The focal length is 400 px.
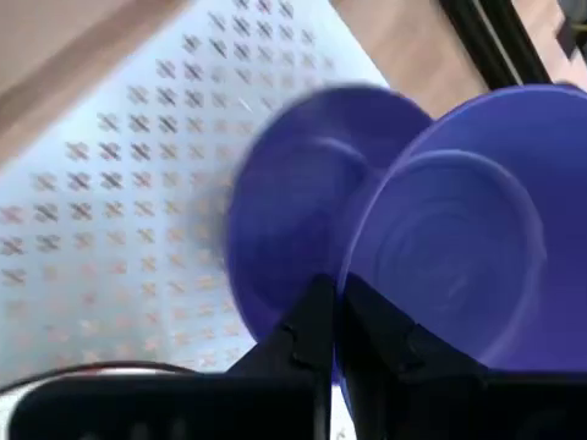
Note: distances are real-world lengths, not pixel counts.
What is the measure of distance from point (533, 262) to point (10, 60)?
313 mm

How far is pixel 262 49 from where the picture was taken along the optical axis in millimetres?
183

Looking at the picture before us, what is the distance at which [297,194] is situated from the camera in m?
0.150

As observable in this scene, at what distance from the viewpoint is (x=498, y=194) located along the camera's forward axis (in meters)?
0.149

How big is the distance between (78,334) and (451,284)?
0.143m

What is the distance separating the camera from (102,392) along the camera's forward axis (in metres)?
0.034

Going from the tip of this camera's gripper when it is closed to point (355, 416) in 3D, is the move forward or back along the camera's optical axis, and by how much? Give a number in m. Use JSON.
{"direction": "back", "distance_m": 0.028}

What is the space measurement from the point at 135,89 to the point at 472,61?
41.9cm

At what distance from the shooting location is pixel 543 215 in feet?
0.490

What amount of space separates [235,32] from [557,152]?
0.138 m

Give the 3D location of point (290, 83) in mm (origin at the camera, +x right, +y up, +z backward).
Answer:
(-1, 66, -191)

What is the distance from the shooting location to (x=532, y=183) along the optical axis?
0.477 ft

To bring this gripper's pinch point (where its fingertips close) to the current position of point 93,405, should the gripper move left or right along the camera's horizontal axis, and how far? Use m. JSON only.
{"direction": "left", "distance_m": 0.030}

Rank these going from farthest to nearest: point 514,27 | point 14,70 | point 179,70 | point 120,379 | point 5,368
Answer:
point 514,27 > point 14,70 > point 179,70 > point 5,368 > point 120,379

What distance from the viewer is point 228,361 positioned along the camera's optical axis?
17.9cm

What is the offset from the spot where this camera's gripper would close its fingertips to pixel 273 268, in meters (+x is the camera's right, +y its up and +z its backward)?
(-0.019, 0.001, -0.035)

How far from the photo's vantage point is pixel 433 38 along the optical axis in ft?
1.380

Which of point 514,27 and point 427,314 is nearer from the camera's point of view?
point 427,314

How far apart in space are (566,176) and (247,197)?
0.375ft

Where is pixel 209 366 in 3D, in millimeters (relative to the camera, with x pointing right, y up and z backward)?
(-37, -65, -175)

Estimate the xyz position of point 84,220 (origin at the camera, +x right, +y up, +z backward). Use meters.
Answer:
(-0.079, 0.000, -0.150)

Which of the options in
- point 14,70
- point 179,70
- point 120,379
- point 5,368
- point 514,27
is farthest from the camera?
point 514,27

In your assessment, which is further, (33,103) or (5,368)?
(33,103)

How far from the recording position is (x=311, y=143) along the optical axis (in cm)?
15.2

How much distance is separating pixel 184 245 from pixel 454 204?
0.110 m

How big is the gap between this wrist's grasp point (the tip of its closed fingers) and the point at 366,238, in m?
0.033

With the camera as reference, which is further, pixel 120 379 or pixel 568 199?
pixel 568 199
